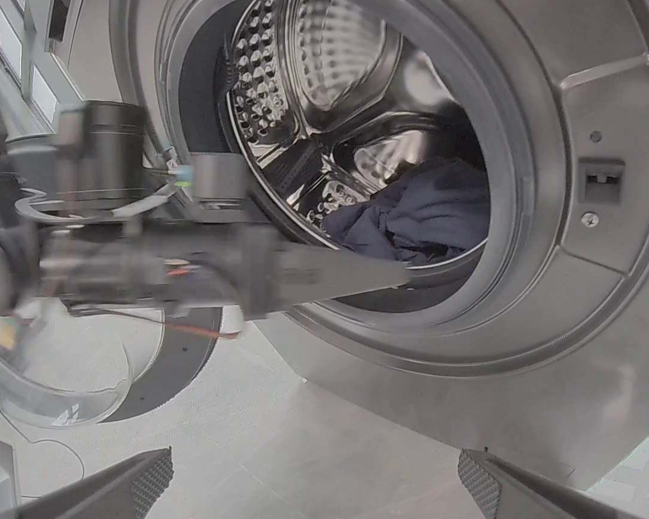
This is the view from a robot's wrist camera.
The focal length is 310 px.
**camera to the spot at pixel <368, 513> distance pls
(in cm)**
40.1 centimetres

**Give me the range from the camera to the spot at pixel <452, 352>. (in cm)**
27.2 centimetres

**If I'm looking through this camera, how far away is the spot at pixel <218, 18>, in cm?**
17.6 centimetres

**hey which is further back, the spot at pixel <343, 74> or the spot at pixel <85, 92>**
The spot at pixel <343, 74>

**How much distance separates the camera from the spot at pixel <321, 371>, in cm?**
54.7 centimetres

**How far does the spot at pixel <519, 192> lie from the point of view of this shot, in cm?**
14.5 centimetres

